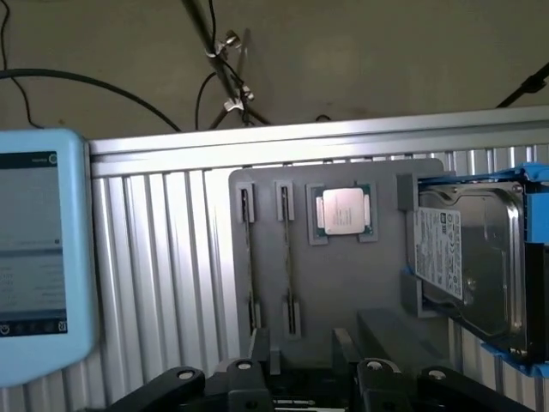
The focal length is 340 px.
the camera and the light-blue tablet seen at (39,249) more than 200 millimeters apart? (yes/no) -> yes
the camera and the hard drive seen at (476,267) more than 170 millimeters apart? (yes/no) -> yes
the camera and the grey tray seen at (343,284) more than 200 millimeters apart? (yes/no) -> yes
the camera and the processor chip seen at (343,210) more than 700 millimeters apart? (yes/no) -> no
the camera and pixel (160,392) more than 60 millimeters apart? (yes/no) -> yes
